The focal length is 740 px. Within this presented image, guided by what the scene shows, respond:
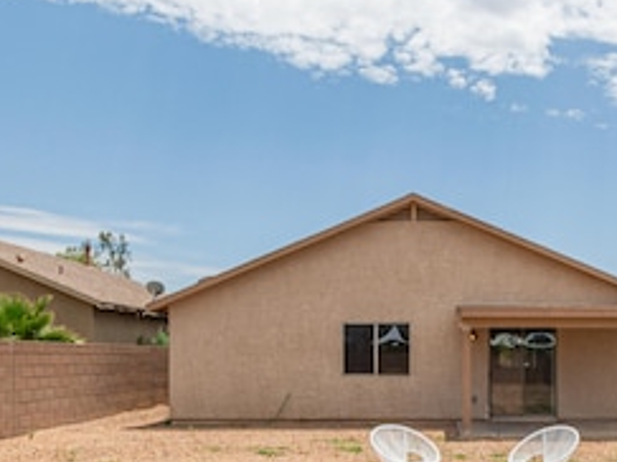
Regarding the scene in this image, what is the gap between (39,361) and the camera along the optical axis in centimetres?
1647

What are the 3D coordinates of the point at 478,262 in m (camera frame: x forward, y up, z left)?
(17.28, -0.78, -4.07)

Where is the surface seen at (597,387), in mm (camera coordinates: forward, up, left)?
(16761, -3749, -6999)

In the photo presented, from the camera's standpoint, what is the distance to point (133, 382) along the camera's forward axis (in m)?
21.6

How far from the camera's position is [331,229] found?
1751cm

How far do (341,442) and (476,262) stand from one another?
582 cm

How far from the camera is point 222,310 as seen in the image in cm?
1812

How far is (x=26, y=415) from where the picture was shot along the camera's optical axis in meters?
15.7

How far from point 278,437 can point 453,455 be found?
426 centimetres

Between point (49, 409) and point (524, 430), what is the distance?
10.3 meters

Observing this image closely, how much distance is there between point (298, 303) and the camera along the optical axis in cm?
1774

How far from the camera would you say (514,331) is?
17.2 meters

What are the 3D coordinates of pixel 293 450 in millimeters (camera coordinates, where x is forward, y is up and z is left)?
(13056, -3966, 255)

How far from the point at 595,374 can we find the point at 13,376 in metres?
12.7

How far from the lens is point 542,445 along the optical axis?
8054 mm

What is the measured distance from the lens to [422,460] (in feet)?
27.6

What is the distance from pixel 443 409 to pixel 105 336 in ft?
40.4
